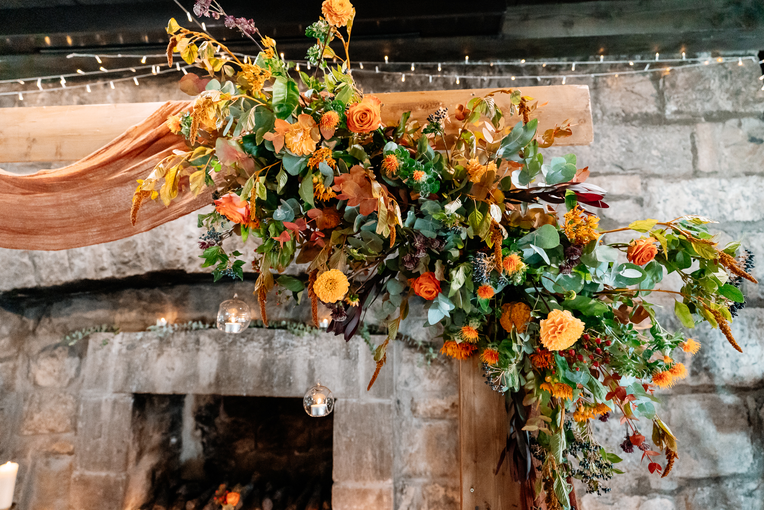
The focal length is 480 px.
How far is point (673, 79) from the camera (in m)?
1.734
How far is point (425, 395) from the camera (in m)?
1.724
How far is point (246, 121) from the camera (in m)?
0.899
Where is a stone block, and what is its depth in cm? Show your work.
Pixel: (363, 443)
Edge pixels: (349, 507), (363, 402)
Apparent size = √((363 − 349)² + (507 − 402)²) = 106 px
Actual size ≈ 37.0 cm
Depth = focal length × actual size ÷ apparent size = 480 × 37.0 ÷ 106 = 167.5 cm
